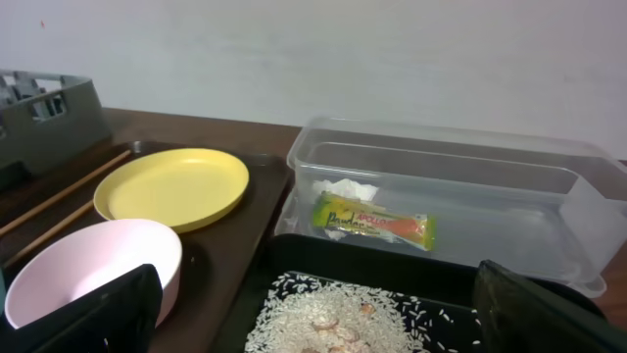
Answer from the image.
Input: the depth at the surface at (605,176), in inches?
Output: 12.8 in.
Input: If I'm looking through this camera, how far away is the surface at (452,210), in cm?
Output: 39.0 cm.
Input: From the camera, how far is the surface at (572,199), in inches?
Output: 13.7 in.
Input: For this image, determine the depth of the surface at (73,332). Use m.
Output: 0.066 m.
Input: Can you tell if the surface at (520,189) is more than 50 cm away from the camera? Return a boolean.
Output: False
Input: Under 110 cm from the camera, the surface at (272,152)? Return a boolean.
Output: True
